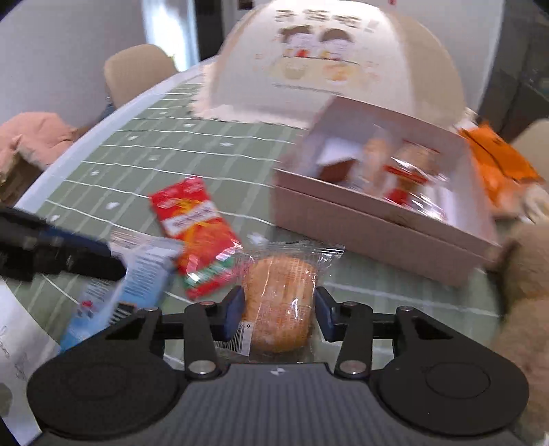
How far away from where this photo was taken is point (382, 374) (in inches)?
1.99

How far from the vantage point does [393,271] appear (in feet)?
0.710

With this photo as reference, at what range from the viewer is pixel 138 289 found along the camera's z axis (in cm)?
18.3

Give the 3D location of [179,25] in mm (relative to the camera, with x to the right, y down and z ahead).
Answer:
(-1132, -2376, 2058)

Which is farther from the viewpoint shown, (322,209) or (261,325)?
(322,209)

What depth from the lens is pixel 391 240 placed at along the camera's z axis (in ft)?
0.654

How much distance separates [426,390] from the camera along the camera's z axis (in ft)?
0.138

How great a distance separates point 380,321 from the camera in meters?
0.085

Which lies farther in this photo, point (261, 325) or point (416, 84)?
point (416, 84)

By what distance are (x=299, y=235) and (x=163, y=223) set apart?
0.135 meters

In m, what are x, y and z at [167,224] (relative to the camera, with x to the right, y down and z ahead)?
(-0.109, -0.008, 0.237)

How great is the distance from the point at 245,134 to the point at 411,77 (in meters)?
0.286

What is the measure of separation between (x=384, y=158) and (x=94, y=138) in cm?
52.9

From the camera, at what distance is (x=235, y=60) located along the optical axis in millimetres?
382

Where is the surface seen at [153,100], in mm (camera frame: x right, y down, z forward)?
(-299, -316, 505)

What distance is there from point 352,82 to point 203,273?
0.356 meters

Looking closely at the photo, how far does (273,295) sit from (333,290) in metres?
0.089

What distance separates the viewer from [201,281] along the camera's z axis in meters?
0.203

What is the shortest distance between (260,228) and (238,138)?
0.181m

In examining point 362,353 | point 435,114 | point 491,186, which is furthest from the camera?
point 435,114

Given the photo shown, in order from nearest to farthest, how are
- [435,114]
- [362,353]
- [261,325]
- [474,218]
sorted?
[362,353]
[261,325]
[474,218]
[435,114]

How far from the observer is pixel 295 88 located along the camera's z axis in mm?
372

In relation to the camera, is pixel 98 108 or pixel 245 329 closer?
pixel 245 329
